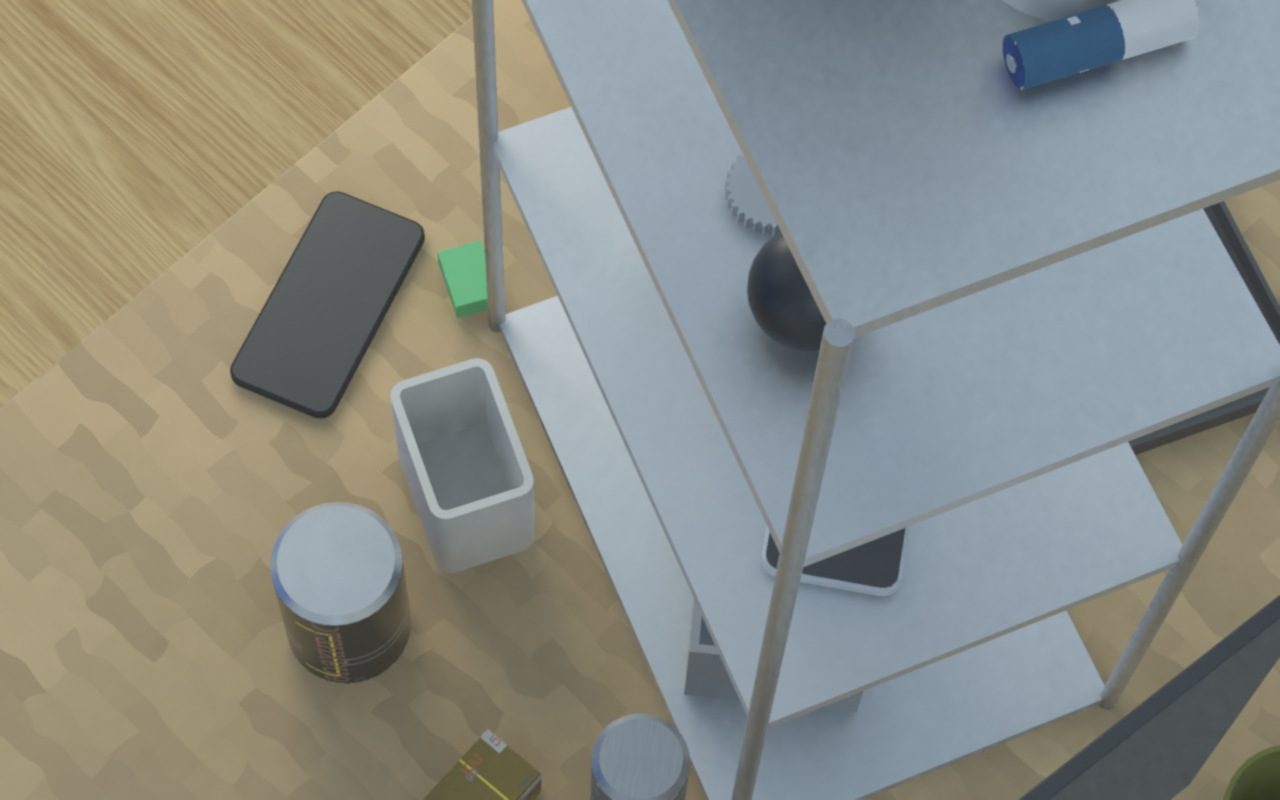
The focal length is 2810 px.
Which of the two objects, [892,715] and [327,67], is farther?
[327,67]

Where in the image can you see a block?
(465, 277)

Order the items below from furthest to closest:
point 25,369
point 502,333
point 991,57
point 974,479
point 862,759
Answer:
point 25,369 > point 502,333 > point 862,759 > point 974,479 > point 991,57

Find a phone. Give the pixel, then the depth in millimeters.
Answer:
[327,304], 1752 millimeters

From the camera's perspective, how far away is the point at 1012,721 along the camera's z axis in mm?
1650

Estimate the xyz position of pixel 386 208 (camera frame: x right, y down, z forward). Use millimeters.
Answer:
(-162, -122, 1790)

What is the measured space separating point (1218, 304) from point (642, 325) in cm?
35.3

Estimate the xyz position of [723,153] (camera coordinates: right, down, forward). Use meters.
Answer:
(0.038, -0.113, 1.281)

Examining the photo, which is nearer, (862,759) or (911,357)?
(911,357)

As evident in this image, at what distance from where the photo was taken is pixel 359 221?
177.7 cm

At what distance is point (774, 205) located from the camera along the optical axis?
101.4 cm

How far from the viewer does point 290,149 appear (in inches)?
109.55

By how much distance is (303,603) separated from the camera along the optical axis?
1562 millimetres

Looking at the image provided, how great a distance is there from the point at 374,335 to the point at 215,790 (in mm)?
304

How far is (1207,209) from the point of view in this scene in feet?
5.91

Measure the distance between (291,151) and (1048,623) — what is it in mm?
1310

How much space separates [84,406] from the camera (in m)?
1.73

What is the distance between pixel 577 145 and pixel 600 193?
0.03 m

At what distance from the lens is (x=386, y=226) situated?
5.826 feet
